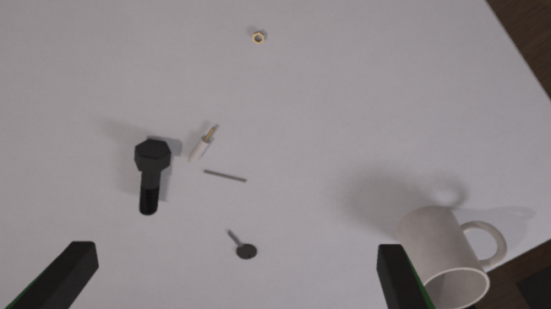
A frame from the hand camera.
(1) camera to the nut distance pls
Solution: Looks like 13.6 inches.
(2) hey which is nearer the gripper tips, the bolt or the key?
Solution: That would be the bolt.
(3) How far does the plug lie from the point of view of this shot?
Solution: It's 15.5 inches away.
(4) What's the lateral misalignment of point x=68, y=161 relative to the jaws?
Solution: Just about 8.7 inches left.
